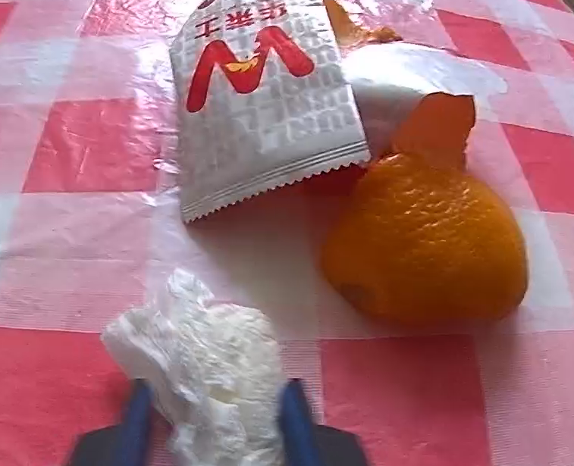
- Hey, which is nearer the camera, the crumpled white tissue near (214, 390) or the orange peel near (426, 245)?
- Looks like the crumpled white tissue.
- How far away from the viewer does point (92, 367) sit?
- Around 12.6 centimetres.
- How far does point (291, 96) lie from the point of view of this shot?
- I'd say 14.7 centimetres.
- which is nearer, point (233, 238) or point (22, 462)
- Point (22, 462) is the nearer one.
